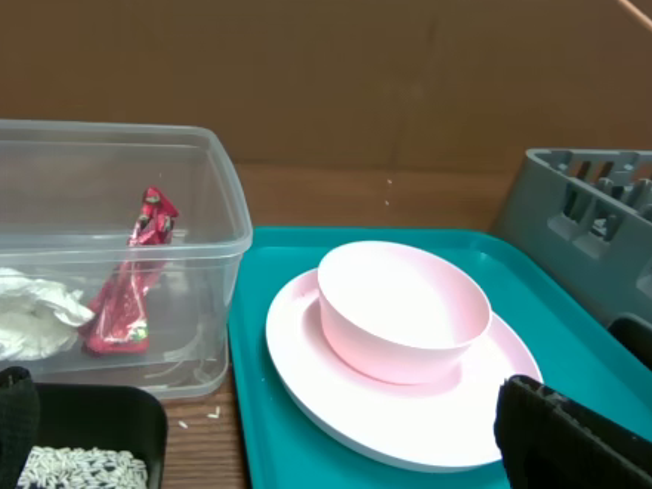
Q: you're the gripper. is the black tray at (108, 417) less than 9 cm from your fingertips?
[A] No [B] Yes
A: [A]
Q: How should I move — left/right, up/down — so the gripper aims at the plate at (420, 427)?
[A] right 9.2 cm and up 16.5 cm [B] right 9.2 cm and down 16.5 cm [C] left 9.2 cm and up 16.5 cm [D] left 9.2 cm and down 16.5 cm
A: [B]
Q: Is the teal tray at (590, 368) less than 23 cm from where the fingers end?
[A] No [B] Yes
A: [A]
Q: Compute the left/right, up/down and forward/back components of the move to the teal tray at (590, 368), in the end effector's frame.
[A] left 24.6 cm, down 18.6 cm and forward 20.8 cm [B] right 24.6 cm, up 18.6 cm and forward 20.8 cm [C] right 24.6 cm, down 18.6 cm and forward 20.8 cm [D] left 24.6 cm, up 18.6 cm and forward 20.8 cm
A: [C]
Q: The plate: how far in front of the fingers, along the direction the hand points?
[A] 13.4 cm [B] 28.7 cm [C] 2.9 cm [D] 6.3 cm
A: [A]
